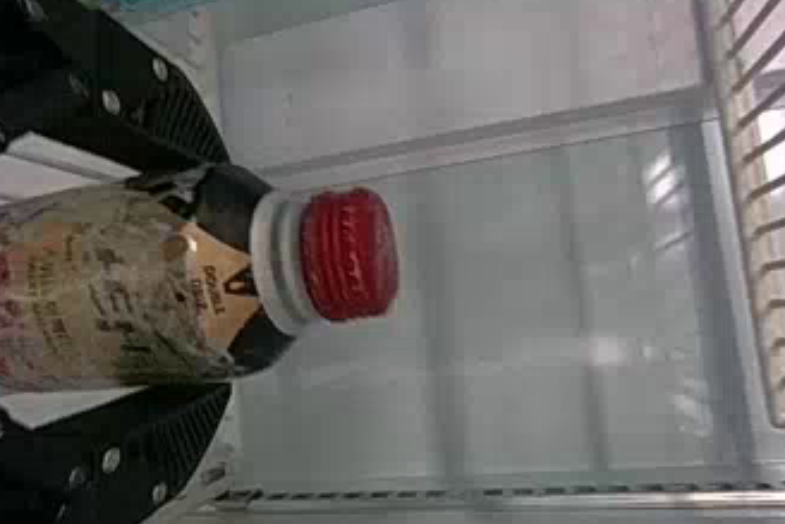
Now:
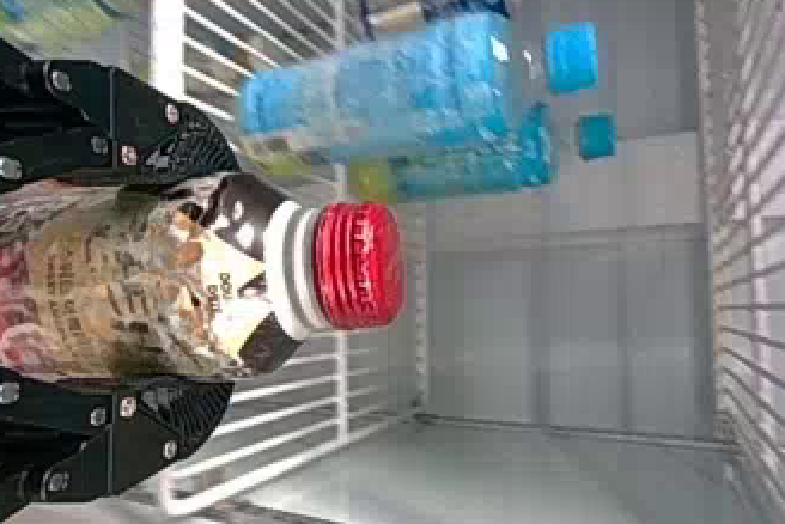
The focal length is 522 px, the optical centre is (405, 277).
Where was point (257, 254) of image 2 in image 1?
moved
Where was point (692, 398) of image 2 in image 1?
[715, 403]
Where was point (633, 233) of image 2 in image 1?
[581, 121]
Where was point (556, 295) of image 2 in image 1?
[459, 246]
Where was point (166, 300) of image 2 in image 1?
moved
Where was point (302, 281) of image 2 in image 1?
moved
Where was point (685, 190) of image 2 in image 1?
[667, 33]
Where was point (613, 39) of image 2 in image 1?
out of view
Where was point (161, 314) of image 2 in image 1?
moved
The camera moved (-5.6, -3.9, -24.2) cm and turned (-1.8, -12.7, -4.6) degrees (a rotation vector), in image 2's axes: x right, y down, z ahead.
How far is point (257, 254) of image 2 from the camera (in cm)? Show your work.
Match in image 1: it moved, so can't triangulate
Depth by eye ~ 14.5 cm
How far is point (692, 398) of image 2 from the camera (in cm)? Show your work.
Match in image 1: (715, 403)
Lens distortion: small
With the camera's turn undone = (715, 403) rotated by (1.8, 12.7, 4.6) degrees = (881, 440)
Disparity in x = 881 - 692 = 189 px
Pixels from centre = 881 - 405 = 476 px
Depth = (focal length * move right - pixels from centre * move ahead) / disparity = (522 * (-5.6) - 476 * (-24.2)) / 189 = (-2923.2 - (-11519.2)) / 189 = 8596 / 189 = 45.5 cm
